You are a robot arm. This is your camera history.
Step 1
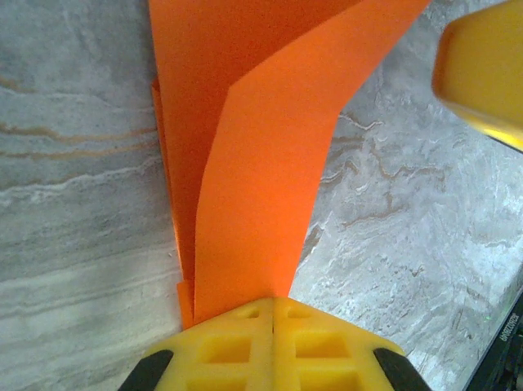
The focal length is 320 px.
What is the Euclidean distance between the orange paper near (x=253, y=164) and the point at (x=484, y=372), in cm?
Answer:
It comes to 32.1 centimetres.
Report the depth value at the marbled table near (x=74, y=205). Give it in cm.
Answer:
5.8 centimetres from the camera.
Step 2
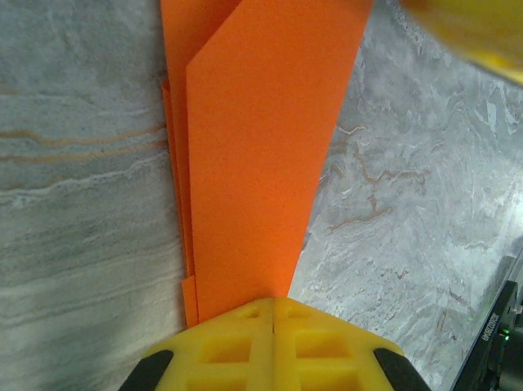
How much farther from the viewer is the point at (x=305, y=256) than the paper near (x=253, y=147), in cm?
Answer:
The gap is 2.9 centimetres.
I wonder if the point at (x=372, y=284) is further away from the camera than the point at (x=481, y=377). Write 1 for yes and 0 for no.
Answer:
0
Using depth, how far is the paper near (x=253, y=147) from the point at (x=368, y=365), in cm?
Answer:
Somewhere around 5.1 centimetres.
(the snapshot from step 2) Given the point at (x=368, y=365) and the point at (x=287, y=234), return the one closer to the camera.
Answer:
The point at (x=368, y=365) is closer to the camera.
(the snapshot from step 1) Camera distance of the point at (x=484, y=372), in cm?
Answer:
That's 27.7 centimetres.
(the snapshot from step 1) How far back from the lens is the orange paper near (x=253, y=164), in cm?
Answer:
Roughly 7.8 centimetres from the viewpoint.
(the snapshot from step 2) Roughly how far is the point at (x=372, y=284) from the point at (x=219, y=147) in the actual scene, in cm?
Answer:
They're about 10.4 centimetres apart.
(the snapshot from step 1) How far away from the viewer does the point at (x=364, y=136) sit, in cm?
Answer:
Estimated at 11.3 centimetres.
